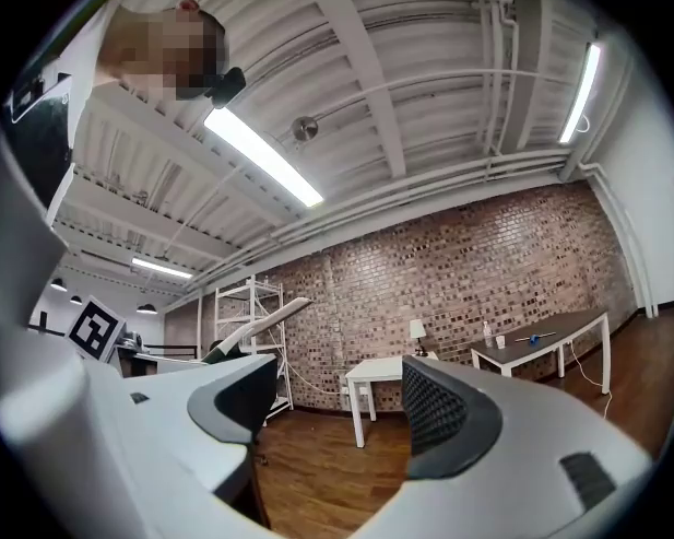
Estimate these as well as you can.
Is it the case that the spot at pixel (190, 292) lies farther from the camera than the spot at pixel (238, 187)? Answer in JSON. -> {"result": true}
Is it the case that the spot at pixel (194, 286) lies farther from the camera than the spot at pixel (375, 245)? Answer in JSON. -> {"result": true}
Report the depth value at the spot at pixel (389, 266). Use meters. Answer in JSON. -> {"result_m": 2.03}
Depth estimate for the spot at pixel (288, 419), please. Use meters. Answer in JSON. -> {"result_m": 1.69}
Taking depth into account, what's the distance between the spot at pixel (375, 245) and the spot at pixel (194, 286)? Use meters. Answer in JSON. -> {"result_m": 4.73}
